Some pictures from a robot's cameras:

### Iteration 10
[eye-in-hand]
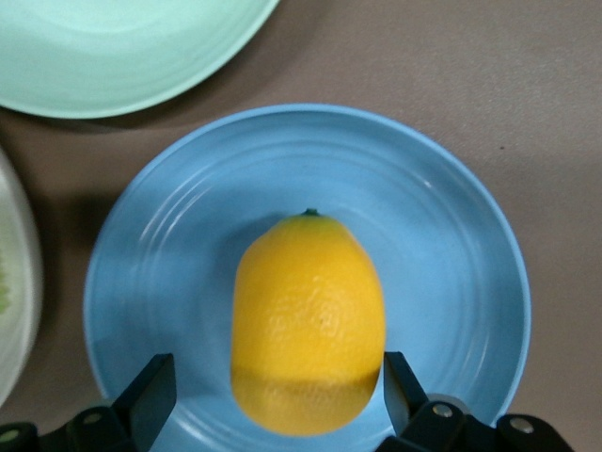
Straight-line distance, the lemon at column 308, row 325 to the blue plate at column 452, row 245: 0.081 meters.
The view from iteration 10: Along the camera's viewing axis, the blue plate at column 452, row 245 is 0.161 meters out.

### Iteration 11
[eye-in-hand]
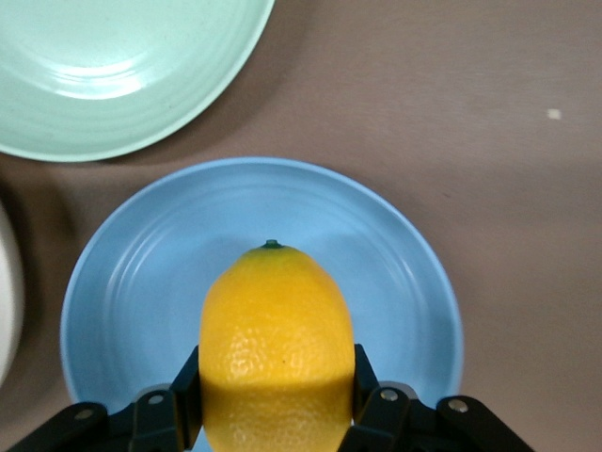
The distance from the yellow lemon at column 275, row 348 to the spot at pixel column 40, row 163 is 0.159 meters.
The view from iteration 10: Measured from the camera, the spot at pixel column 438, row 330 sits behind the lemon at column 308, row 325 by 0.053 meters.
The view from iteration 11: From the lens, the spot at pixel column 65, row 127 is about 0.165 meters away.

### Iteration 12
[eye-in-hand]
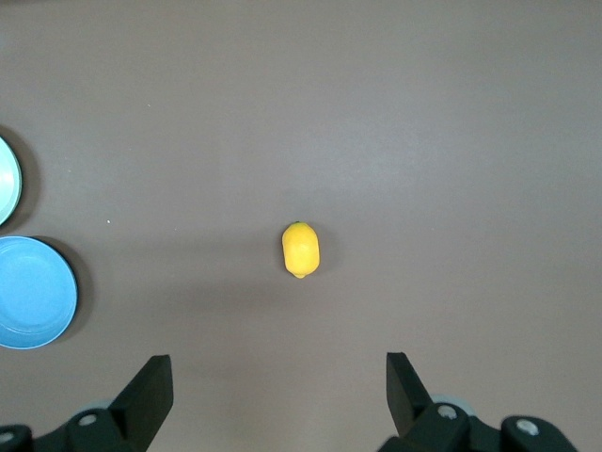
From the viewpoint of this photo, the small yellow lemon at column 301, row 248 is 0.570 meters away.
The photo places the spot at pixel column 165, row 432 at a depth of 0.667 meters.
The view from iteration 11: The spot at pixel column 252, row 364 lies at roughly 0.124 meters from the camera.
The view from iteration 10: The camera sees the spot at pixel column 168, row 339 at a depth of 0.176 meters.
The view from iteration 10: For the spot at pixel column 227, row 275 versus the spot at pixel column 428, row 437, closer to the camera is the spot at pixel column 428, row 437.
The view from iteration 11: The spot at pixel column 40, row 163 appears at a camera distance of 0.186 meters.
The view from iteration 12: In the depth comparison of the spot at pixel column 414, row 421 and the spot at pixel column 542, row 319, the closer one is the spot at pixel column 414, row 421.
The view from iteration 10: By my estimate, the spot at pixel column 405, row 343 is 0.174 meters from the camera.
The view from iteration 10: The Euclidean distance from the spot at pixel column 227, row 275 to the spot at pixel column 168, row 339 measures 0.043 meters.
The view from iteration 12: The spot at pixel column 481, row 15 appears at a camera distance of 0.585 meters.
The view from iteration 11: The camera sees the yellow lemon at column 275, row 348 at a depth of 0.125 meters.
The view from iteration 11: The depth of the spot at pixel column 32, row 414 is 0.216 meters.
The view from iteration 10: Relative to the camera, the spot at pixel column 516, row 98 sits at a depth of 0.164 meters.
